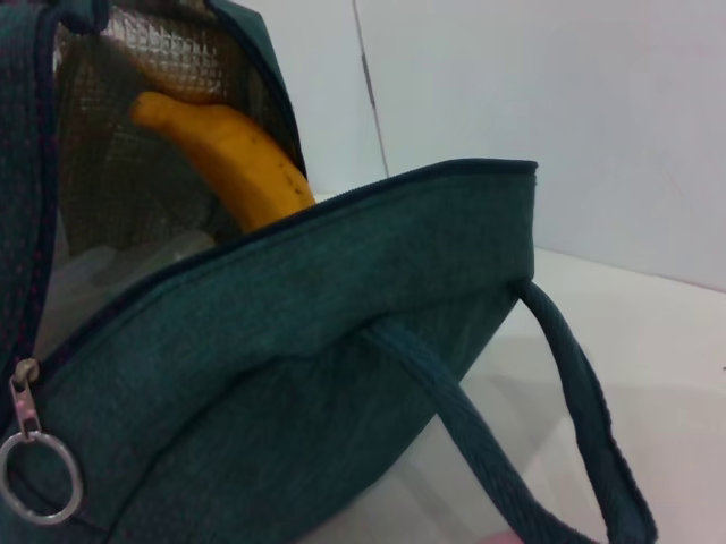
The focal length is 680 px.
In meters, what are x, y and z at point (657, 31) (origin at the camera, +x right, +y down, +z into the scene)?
(0.157, -0.133, 0.379)

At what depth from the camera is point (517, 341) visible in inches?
16.78

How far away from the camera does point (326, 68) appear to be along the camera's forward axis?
65.3 cm

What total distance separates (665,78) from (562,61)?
70 mm

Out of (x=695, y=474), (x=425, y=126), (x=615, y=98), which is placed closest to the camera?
(x=695, y=474)

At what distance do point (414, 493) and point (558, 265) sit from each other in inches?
8.95

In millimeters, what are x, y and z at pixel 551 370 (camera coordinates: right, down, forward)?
(104, 55, 397)

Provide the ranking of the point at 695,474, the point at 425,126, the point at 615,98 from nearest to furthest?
the point at 695,474, the point at 615,98, the point at 425,126

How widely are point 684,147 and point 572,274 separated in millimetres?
116

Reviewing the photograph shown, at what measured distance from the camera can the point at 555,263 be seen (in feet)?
1.62

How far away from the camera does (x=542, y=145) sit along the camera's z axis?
0.48m

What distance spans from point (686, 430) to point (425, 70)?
33.2 cm

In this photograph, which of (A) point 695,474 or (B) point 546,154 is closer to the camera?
(A) point 695,474

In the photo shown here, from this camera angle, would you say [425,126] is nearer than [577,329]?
No

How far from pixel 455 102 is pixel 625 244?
16.8cm

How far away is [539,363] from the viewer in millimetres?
405

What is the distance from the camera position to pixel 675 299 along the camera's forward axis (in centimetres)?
42.4

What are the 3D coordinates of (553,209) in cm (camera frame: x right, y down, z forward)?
(13.0, -4.7, 49.2)

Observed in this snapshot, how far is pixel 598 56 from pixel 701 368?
0.19 meters

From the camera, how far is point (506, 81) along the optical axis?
478 millimetres

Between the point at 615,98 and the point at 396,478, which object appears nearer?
the point at 396,478

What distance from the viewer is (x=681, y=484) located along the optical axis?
0.30m

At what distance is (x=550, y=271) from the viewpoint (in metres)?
0.49
